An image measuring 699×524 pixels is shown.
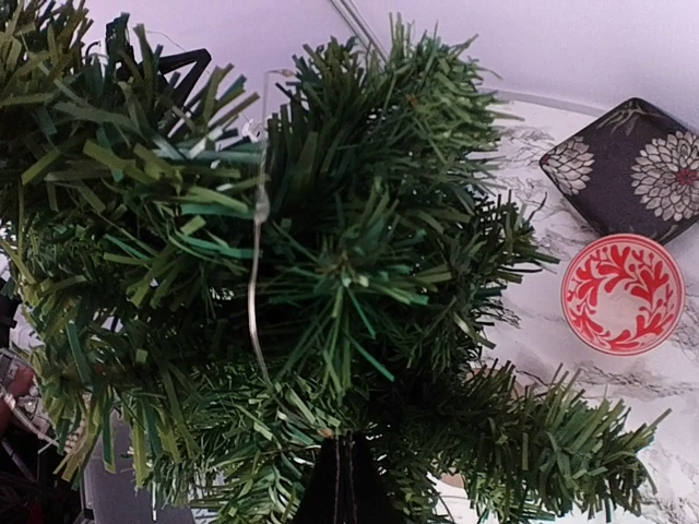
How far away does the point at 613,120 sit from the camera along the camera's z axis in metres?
0.378

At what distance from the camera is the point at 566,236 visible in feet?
1.220

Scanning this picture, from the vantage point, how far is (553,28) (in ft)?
1.278

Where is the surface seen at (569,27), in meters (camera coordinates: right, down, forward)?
(0.301, -0.304, 0.366)

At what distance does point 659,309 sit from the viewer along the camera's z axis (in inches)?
9.79

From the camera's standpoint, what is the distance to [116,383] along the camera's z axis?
0.243 ft

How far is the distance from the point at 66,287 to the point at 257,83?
716mm

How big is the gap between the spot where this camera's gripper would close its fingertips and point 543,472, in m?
0.065

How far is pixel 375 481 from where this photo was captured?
0.068 meters

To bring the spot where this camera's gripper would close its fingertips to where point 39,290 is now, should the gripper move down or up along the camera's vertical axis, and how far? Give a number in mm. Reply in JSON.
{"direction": "up", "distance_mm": 44}

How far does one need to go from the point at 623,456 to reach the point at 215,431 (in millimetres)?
135

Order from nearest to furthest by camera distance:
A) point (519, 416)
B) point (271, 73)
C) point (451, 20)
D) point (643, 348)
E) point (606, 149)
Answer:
point (519, 416), point (643, 348), point (606, 149), point (451, 20), point (271, 73)

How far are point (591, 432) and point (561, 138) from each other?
46.9 cm

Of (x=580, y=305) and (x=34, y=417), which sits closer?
(x=580, y=305)

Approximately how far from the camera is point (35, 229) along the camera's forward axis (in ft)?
0.235

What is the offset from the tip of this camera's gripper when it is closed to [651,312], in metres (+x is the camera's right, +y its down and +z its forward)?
(0.279, -0.003, 0.162)

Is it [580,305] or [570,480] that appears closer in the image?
[570,480]

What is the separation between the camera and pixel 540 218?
403mm

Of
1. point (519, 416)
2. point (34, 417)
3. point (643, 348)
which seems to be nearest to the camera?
point (519, 416)

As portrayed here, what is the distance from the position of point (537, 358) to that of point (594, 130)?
0.991 ft

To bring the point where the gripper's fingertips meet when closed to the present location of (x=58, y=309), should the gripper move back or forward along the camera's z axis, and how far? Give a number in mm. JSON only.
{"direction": "back", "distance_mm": 20}

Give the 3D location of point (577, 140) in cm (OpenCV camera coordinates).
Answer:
(30.1, -15.1, 39.7)

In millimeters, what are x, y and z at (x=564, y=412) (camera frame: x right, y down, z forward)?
(75, 52, 104)

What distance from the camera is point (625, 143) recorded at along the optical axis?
1.184 ft

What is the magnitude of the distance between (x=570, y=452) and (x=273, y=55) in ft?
2.560

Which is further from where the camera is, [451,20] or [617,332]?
[451,20]

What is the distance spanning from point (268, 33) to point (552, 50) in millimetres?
526
